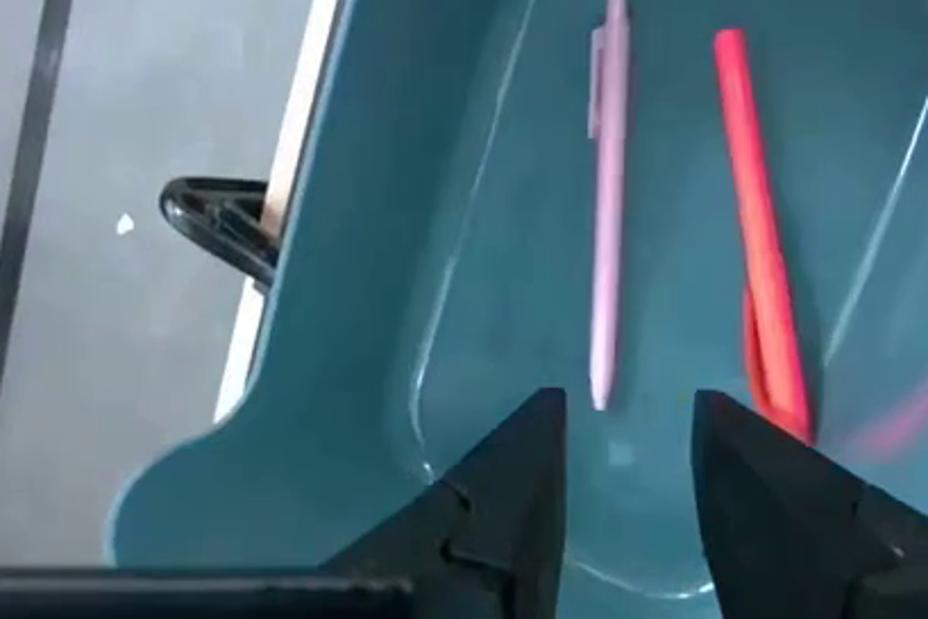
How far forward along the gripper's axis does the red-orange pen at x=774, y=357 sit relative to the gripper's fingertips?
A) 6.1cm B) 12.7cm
B
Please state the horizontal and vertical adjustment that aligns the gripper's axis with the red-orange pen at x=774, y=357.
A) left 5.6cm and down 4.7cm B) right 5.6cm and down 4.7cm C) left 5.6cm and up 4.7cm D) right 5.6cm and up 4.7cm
B
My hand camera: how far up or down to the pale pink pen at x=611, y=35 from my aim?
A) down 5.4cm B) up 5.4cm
B
